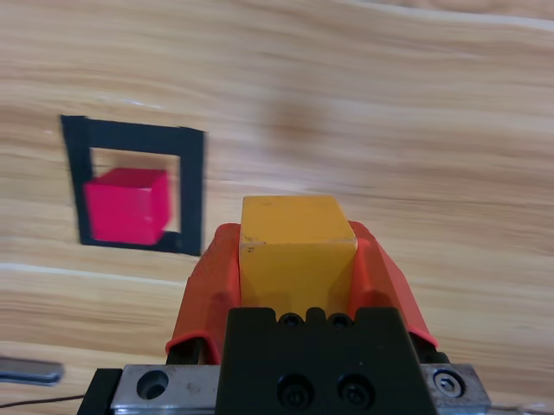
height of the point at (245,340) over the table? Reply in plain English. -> It's 17.9 centimetres up.
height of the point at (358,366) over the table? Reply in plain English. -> Its height is 18.5 centimetres.
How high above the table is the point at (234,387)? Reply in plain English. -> Its height is 19.1 centimetres.
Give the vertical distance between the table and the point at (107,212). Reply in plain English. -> It's 3.9 centimetres up.
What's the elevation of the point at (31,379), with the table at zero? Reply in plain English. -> Its height is 1.5 centimetres.
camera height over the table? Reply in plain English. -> The camera is at 23.5 centimetres.
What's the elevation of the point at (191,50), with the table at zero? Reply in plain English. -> It's 0.0 centimetres up.
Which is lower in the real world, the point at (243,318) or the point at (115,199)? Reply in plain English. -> It's the point at (115,199).
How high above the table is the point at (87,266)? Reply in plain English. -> It's 0.0 centimetres up.
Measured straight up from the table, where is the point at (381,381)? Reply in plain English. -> It's 18.9 centimetres up.
